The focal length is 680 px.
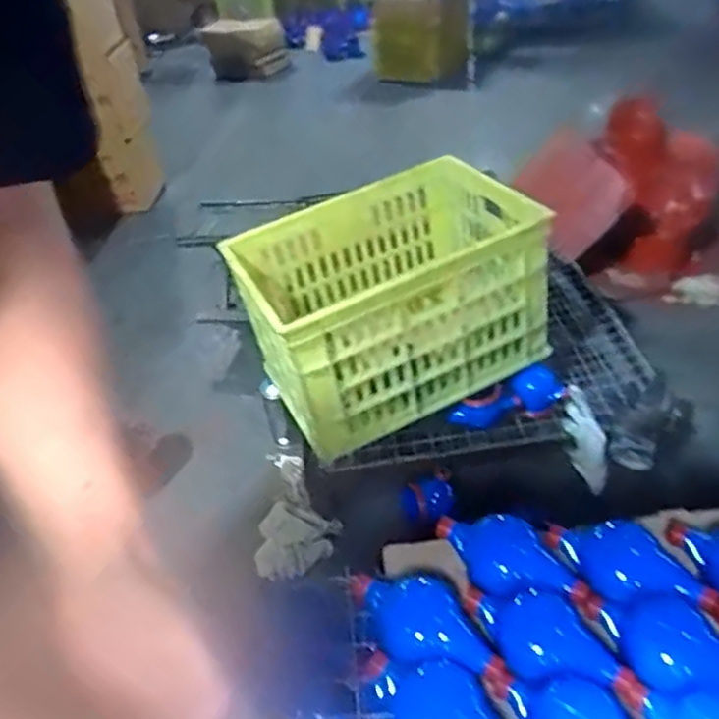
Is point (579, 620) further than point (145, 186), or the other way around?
point (145, 186)

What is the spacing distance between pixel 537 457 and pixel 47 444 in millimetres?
1048

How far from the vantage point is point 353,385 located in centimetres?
116.6

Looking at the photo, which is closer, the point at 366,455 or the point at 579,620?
the point at 579,620

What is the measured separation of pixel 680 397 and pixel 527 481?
0.403 meters

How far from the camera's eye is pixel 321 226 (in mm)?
1359

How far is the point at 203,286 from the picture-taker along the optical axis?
1985 mm

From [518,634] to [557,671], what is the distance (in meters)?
0.047

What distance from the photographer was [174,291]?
201.6 cm

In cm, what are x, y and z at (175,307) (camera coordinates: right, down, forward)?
(-54.3, -15.2, 200.1)

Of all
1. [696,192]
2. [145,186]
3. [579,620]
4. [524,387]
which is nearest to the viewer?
[579,620]

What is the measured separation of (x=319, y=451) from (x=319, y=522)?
152 mm

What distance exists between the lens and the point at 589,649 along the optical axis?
61.9cm

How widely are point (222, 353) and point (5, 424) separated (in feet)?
5.009

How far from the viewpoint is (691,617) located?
0.619 m

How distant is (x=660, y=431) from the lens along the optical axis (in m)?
1.164

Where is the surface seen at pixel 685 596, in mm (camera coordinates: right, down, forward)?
(307, 224, 641)

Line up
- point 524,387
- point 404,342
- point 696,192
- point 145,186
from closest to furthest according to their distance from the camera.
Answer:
point 404,342 < point 524,387 < point 696,192 < point 145,186

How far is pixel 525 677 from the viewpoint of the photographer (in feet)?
2.027

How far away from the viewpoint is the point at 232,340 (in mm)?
1860

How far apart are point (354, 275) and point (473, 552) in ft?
2.658

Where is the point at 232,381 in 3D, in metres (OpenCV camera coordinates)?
(-0.328, 0.057, 1.751)

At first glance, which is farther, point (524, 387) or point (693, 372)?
point (693, 372)
